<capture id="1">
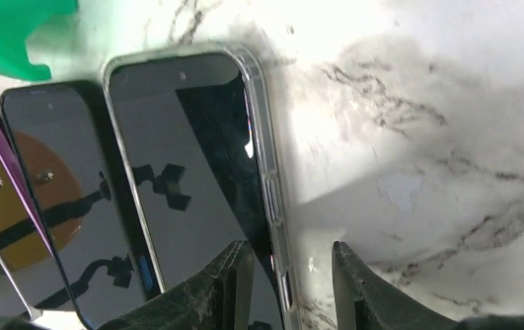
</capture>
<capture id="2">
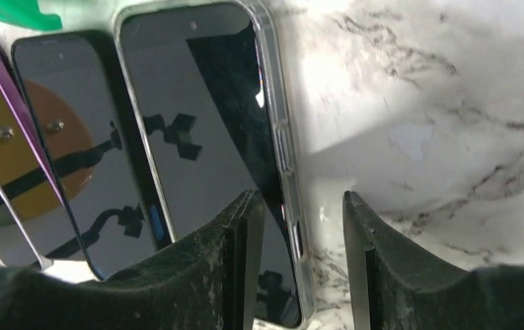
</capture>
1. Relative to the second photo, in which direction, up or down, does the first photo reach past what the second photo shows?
up
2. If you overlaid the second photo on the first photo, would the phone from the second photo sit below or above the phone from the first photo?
above
